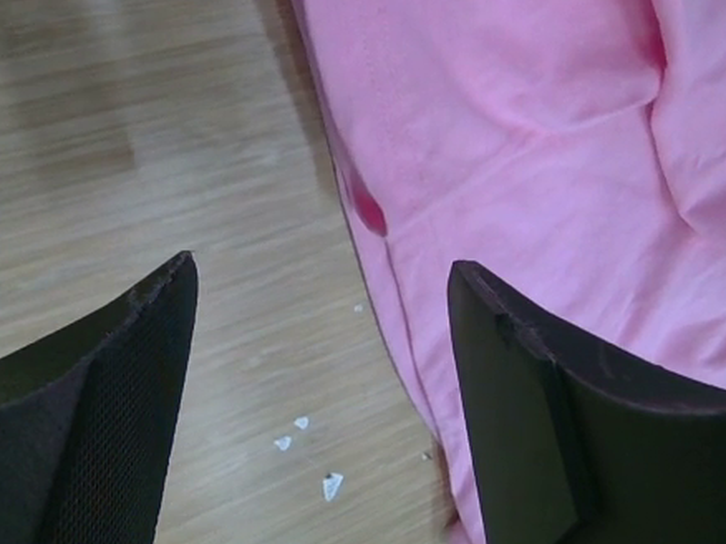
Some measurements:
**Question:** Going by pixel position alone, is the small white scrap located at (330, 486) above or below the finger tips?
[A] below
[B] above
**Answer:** A

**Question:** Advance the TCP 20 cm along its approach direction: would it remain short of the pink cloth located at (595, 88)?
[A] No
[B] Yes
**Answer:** A

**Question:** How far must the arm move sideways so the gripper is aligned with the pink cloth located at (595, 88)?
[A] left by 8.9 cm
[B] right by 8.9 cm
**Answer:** B

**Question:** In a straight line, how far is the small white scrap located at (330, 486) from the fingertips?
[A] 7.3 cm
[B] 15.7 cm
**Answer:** B

